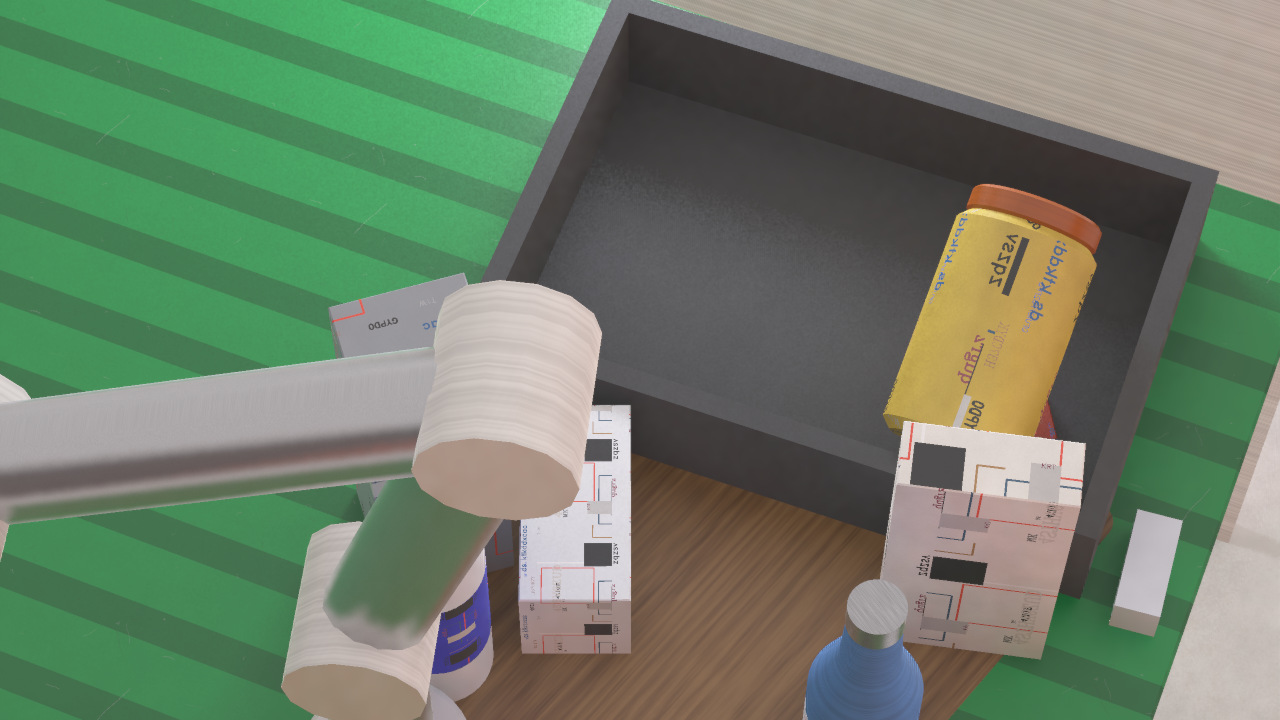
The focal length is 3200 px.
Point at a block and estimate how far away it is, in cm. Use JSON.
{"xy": [1145, 573], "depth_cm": 180.8}
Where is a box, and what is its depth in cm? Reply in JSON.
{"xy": [981, 535], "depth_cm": 169.0}
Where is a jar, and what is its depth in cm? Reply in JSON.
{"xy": [996, 315], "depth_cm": 176.9}
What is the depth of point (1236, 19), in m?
2.096
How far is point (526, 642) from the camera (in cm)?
179.6
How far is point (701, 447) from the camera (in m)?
1.838
